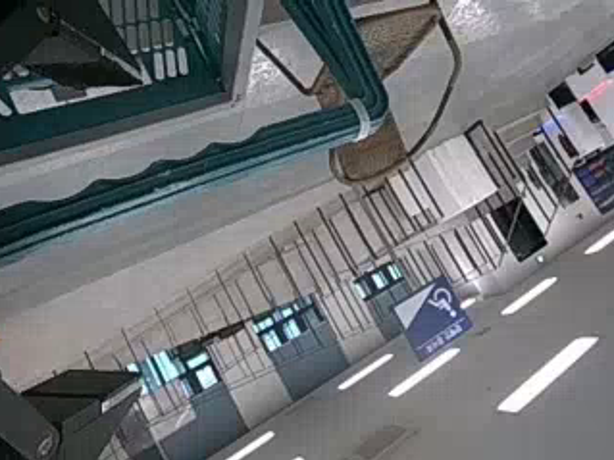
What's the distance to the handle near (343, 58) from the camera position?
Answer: 187mm, roughly.
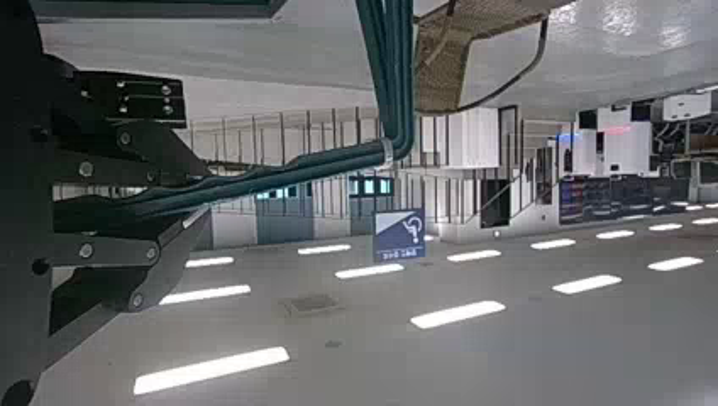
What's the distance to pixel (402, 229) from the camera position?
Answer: 4039mm, roughly.
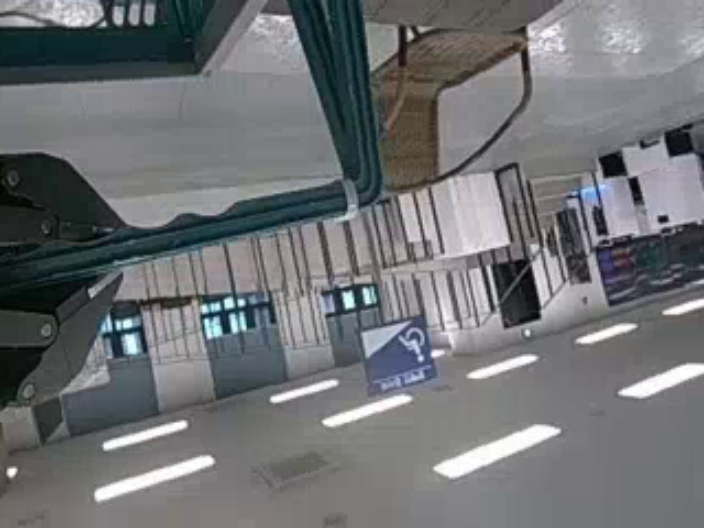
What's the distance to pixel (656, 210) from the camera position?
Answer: 5809mm, roughly.
